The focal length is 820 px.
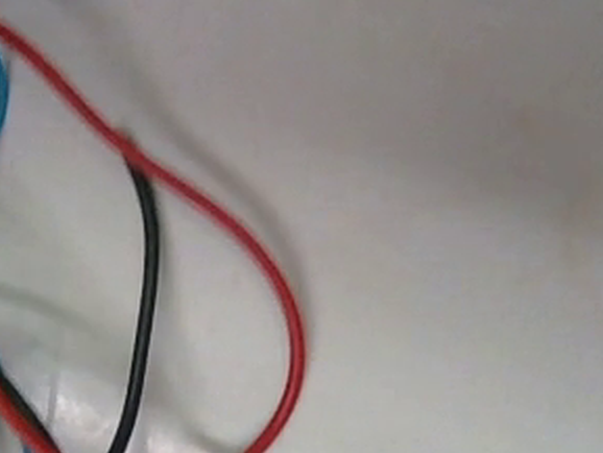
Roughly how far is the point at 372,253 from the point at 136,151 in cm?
5.3

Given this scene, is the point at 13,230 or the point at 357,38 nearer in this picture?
the point at 357,38

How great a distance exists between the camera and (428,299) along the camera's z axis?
165 millimetres

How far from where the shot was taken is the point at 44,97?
17.8 cm

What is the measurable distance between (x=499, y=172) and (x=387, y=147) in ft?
0.070

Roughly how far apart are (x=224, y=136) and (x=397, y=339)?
0.054 m

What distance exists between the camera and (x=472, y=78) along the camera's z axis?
159 millimetres

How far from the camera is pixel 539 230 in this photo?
15.9 centimetres

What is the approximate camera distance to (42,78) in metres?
0.178

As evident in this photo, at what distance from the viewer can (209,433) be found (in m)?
0.178

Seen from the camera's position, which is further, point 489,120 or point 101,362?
point 101,362

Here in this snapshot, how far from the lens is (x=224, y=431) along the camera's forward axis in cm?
17.7

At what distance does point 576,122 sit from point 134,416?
10.6cm

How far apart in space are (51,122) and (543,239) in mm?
105

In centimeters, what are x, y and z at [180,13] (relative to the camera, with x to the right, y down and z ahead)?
(-2.5, -4.3, 17.0)

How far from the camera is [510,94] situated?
0.158 metres

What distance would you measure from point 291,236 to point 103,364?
5.3cm

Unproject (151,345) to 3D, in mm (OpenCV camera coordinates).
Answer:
(-33, 26, 179)

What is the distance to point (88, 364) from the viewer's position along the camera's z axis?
0.183 m

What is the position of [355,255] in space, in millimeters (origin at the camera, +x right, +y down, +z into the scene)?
(11, 6, 167)
